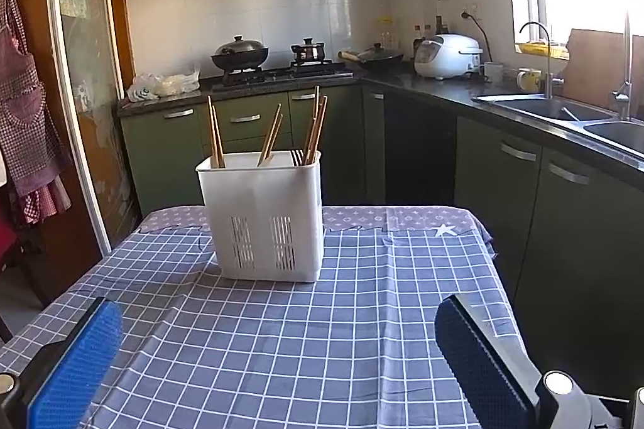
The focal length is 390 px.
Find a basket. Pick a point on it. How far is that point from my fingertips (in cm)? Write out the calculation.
Where the fingertips would meet: pixel (276, 303), depth ≈ 12.9 cm
Basket: pixel (264, 214), depth ≈ 45.5 cm
Forward = object depth - fingertip depth = 45.5 - 12.9 = 32.6 cm
Right of the fingertips ≈ -1.1 cm
Down from the fingertips ≈ -1.6 cm
Total distance = √(forward² + right² + down²) = √(32.6² + (-1.1)² + (-1.6)²) = 32.7 cm
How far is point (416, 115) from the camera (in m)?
1.413
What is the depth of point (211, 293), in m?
0.486
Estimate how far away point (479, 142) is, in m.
1.036
